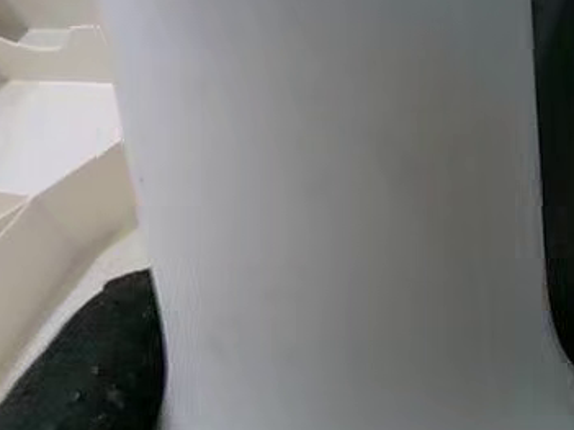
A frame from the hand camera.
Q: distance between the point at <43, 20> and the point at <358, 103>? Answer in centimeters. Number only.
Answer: 40.8
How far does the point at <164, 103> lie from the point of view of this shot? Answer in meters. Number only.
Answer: 0.060
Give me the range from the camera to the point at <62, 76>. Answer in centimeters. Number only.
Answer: 37.7
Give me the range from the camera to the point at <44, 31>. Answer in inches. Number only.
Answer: 16.4
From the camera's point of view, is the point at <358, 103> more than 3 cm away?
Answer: yes
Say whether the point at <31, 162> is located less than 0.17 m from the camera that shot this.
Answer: no
